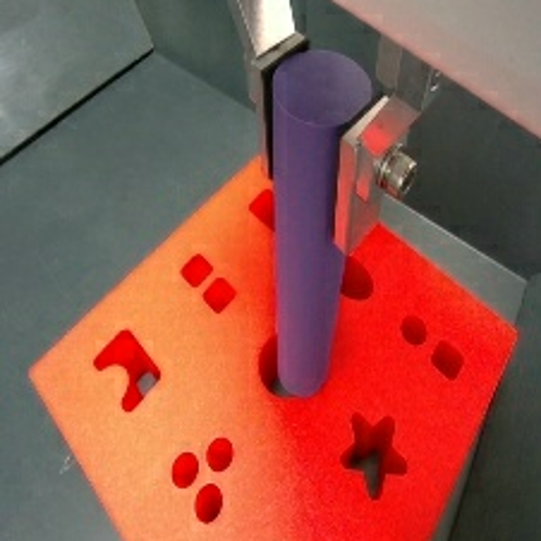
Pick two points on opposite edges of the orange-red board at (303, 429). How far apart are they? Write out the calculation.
Physical span ≈ 23.1 cm
Edges: (119, 285), (432, 530)
Apparent span = sqrt((432 - 119)^2 + (530 - 285)^2) = 397 px
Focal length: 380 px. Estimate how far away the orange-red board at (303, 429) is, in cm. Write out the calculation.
Distance = focal length * physical span / apparent span = 380 * 23.1 / 397 = 22.1 cm
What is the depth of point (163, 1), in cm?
45.8
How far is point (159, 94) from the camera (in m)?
0.458
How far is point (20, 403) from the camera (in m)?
0.277
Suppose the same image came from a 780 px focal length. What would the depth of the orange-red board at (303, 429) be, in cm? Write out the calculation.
Distance = focal length * physical span / apparent span = 780 * 23.1 / 397 = 45.4 cm
